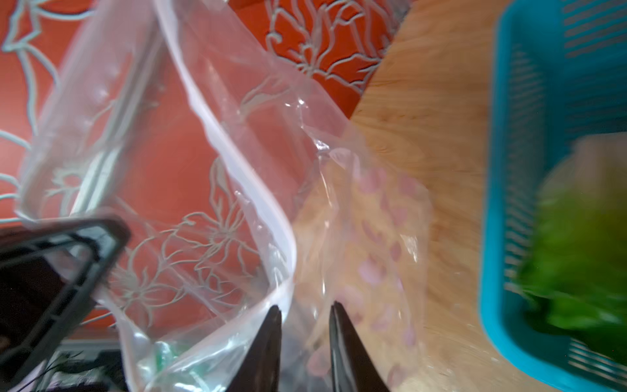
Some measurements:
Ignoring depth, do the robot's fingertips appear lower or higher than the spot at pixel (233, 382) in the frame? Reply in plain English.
In the frame, the robot's fingertips appear higher than the spot at pixel (233, 382).
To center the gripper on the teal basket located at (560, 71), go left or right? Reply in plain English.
Right.
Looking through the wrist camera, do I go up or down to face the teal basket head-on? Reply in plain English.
Shift up.
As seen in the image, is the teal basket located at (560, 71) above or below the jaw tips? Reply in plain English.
In the image, the teal basket located at (560, 71) is above the jaw tips.
